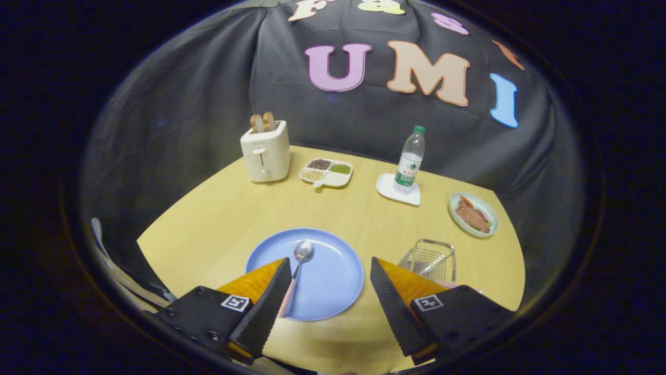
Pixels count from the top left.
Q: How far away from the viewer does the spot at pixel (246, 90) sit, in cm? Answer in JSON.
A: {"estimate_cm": 68.1}
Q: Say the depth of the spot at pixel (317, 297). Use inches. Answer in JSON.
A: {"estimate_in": 9.5}
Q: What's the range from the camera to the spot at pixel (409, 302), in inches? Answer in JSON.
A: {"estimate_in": 2.7}
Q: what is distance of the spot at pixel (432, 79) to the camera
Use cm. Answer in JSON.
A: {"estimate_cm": 41.9}
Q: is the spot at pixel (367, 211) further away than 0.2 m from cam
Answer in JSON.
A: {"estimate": true}
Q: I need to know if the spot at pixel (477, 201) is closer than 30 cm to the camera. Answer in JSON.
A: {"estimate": false}
